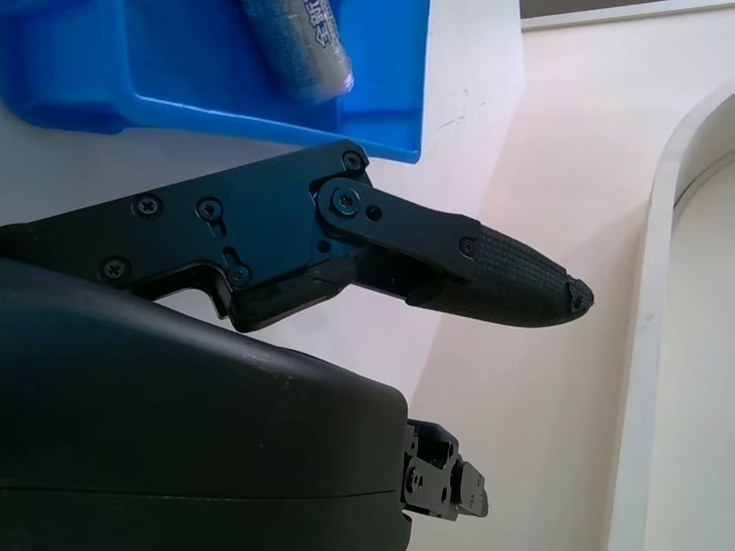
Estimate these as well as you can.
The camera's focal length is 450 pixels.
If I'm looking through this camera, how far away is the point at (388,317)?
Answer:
0.487 m
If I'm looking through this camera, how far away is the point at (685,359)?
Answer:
0.767 m
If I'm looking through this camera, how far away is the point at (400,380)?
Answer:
0.536 m
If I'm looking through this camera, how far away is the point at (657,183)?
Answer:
0.778 m
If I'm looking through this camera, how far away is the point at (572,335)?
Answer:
0.854 m
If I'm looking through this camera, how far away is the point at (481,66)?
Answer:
0.652 m
